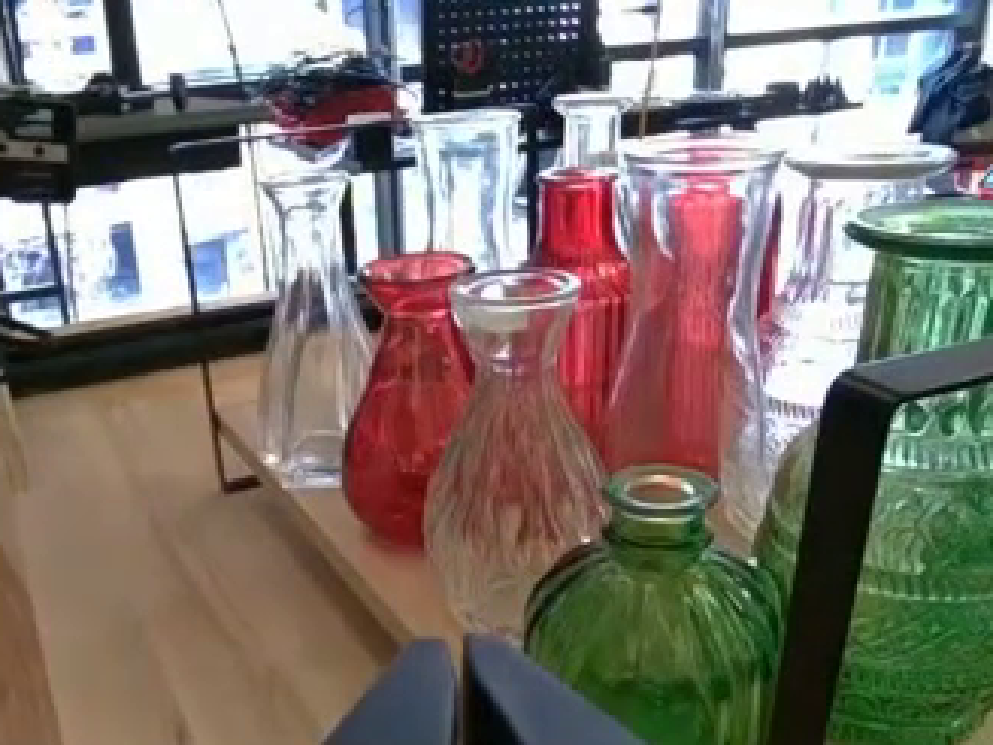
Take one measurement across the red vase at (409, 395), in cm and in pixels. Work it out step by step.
True size ≈ 10.7 cm
Edges: (395, 542), (423, 253)
Size in the image = √((423 - 395)² + (542 - 253)²) = 290 px
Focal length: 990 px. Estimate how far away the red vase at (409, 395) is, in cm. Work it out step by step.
Depth = focal length · true size / size in the image = 990 · 10.7 / 290 = 36.5 cm
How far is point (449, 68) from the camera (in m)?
2.338
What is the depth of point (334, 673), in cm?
38.7
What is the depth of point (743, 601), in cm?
22.6
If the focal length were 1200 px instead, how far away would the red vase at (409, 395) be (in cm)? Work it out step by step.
Depth = focal length · true size / size in the image = 1200 · 10.7 / 290 = 44.3 cm
